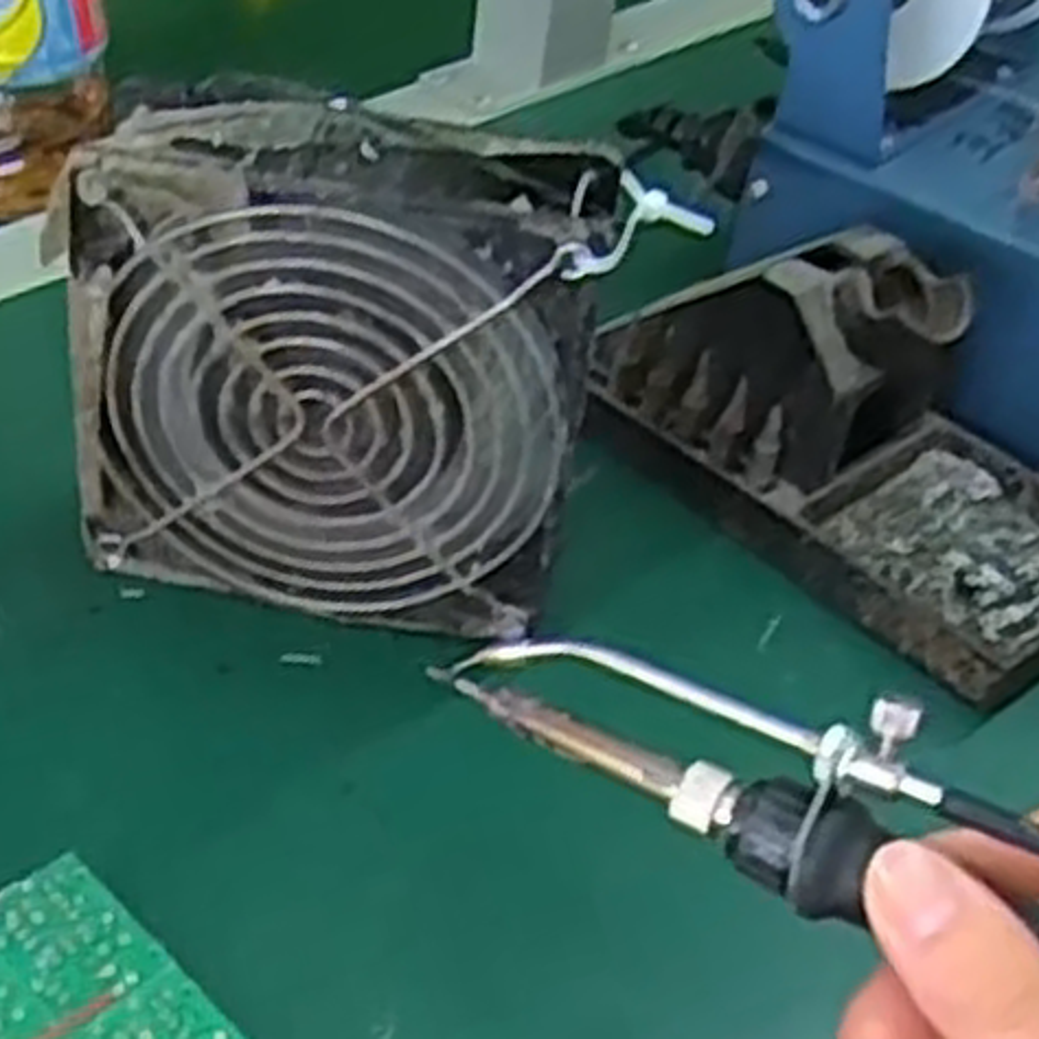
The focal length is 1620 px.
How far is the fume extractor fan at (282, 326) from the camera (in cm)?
39.0
